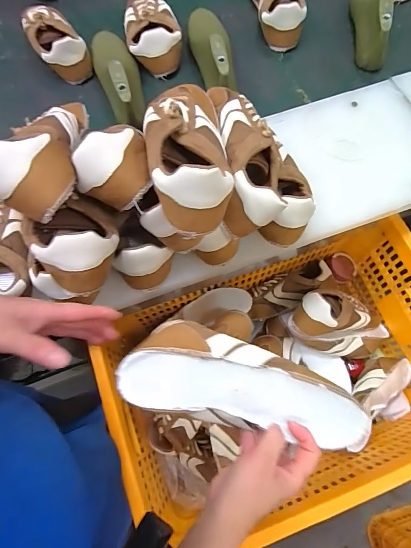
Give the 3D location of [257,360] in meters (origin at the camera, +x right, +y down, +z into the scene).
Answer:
(0.049, 0.081, 0.325)

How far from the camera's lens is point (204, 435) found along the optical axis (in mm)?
707

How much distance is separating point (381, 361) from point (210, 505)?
0.58 m

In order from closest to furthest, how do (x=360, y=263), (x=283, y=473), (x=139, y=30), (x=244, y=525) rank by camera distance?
1. (x=244, y=525)
2. (x=283, y=473)
3. (x=139, y=30)
4. (x=360, y=263)

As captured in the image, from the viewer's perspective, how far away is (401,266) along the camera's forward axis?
26.73 inches

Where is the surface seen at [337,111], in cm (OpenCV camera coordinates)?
(23.5, -29.1, 62.1)

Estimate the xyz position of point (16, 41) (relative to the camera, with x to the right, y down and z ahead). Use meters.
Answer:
(-0.412, -0.509, 0.758)

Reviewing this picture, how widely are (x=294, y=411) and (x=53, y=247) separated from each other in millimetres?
310

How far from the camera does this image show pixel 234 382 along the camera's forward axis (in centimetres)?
33.5

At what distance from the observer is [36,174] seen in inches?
13.48

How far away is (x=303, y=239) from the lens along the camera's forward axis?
54.1cm

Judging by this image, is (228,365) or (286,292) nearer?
(228,365)

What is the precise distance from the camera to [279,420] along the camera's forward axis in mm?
362

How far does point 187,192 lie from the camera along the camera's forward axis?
1.119 feet

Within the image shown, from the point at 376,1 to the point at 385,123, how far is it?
0.27 m

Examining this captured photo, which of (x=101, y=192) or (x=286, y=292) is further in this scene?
(x=286, y=292)

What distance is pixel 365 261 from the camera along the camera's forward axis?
80.7 cm

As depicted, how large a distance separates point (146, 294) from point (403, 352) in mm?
602

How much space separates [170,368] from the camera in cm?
32.5

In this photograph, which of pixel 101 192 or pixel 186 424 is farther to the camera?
pixel 186 424

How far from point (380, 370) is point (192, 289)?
45.2 centimetres

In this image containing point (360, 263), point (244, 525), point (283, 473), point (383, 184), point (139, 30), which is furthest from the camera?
point (360, 263)

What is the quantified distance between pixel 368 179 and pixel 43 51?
65.2cm
